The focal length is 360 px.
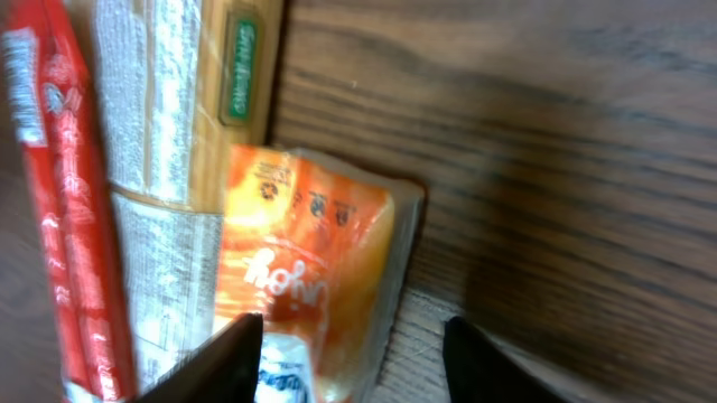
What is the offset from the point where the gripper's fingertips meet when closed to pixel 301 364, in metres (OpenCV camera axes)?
(-0.014, 0.009, 0.003)

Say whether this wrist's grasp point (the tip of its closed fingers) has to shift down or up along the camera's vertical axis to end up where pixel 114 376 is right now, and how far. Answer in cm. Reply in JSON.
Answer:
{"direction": "down", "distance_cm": 2.3}

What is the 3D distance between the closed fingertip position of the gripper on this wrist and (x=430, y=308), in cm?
2.7

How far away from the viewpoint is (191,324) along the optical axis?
118 mm

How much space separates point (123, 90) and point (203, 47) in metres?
0.026

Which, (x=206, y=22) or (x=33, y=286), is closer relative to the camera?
(x=206, y=22)

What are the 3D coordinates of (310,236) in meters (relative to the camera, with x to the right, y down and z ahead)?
(-0.011, 0.009, 0.091)

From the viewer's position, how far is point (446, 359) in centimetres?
9.0

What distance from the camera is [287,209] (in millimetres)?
92

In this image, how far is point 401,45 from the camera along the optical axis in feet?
0.335

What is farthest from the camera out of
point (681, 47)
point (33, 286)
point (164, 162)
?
point (33, 286)

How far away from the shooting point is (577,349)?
93 millimetres

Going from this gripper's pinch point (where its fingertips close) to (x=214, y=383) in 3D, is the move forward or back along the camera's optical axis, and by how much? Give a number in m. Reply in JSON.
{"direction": "back", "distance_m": 0.030}

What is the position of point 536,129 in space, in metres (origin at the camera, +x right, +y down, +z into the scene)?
(0.045, -0.018, 0.091)

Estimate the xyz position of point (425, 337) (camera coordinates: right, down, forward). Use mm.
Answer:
(21, 42, 111)

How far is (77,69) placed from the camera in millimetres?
101

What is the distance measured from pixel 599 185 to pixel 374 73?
0.066 meters

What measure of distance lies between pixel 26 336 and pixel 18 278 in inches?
1.50

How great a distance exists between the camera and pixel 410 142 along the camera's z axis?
0.343 ft

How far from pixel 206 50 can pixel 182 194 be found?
0.041m

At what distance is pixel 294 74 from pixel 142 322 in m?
0.095

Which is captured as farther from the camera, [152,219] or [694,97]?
[152,219]

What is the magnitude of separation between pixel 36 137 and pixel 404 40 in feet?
0.369

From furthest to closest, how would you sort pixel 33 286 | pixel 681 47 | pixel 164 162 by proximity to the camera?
pixel 33 286 > pixel 164 162 > pixel 681 47

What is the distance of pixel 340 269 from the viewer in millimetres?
90

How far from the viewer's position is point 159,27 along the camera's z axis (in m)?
0.094
